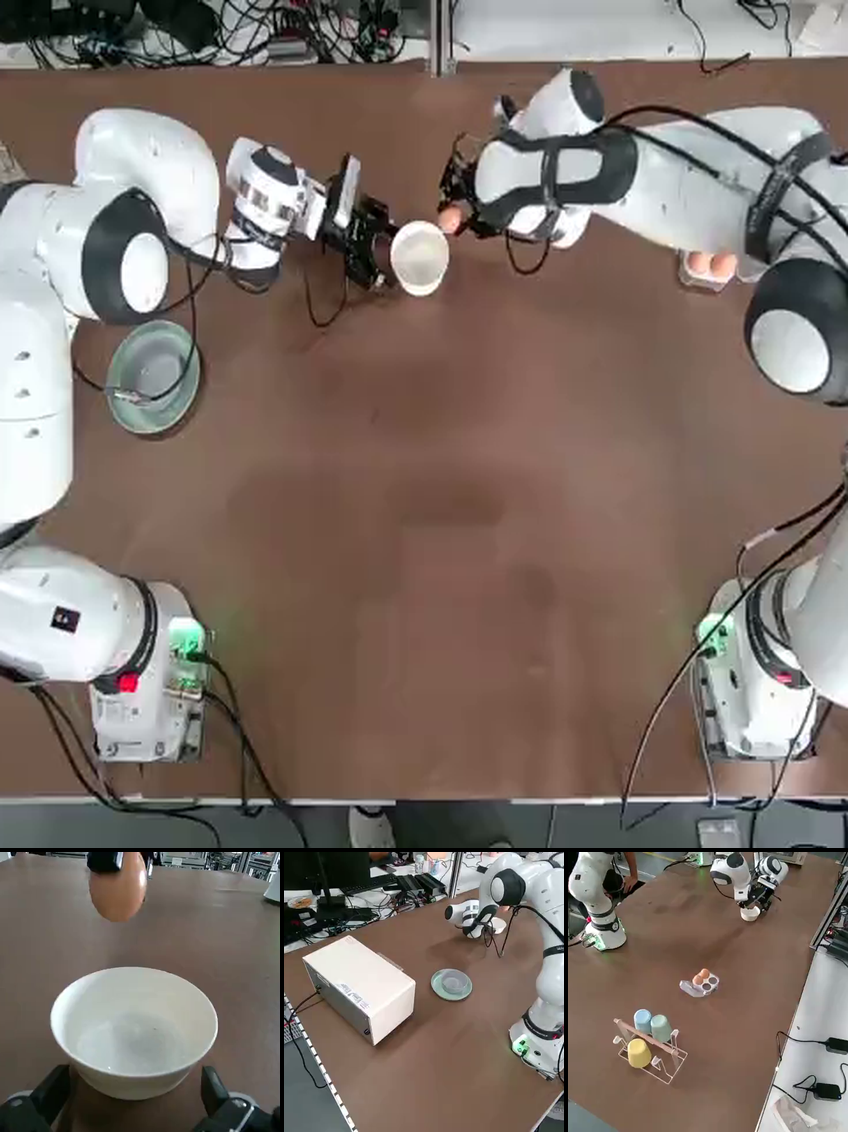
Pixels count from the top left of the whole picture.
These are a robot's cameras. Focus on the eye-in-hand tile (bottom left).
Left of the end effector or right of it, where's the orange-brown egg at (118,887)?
The answer is left.
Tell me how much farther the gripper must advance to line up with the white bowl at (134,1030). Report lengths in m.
About 0.040 metres.
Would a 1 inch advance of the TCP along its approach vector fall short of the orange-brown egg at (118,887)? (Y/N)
Y
